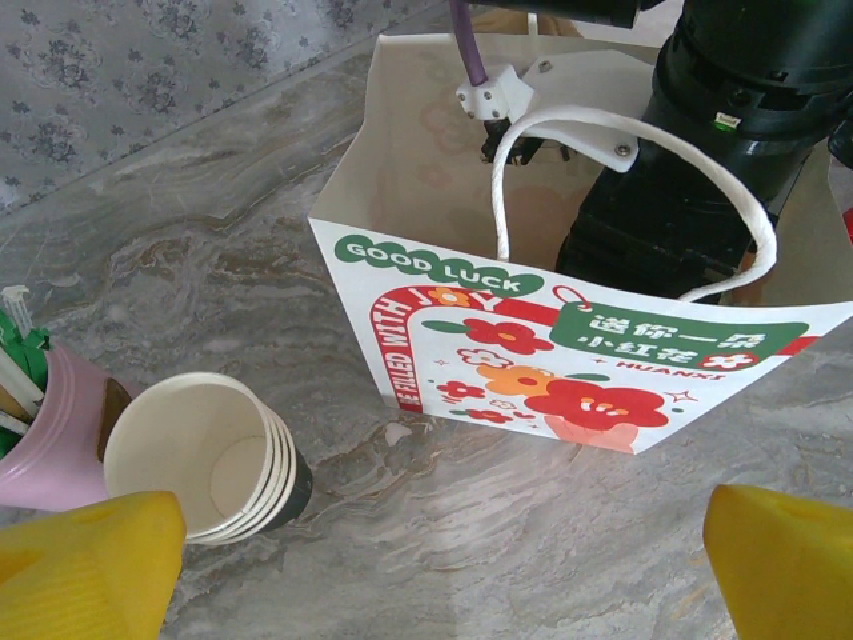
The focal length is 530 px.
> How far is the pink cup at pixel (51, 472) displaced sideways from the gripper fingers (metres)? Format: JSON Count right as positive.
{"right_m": -0.234}
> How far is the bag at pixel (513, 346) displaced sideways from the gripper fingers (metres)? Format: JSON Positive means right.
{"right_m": 0.038}
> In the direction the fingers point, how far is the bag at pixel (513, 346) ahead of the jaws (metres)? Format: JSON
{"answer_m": 0.166}
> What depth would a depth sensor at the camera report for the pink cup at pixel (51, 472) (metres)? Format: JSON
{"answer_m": 0.312}
